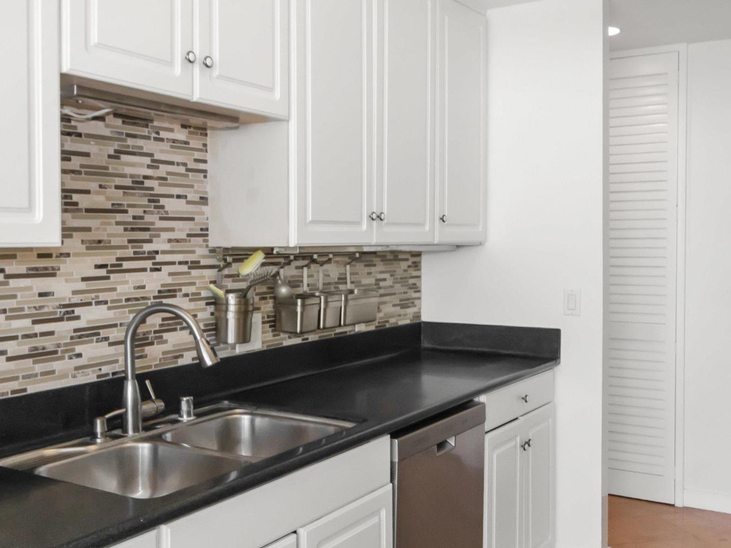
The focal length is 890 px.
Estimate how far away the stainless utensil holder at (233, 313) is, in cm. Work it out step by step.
Endpoints: (232, 289), (233, 345)
Actual size ≈ 16.5 cm
Apparent size = √((233 - 232)² + (345 - 289)²) = 56 px
Distance from the camera = focal length · actual size / apparent size = 890 · 16.5 / 56 = 262.2 cm
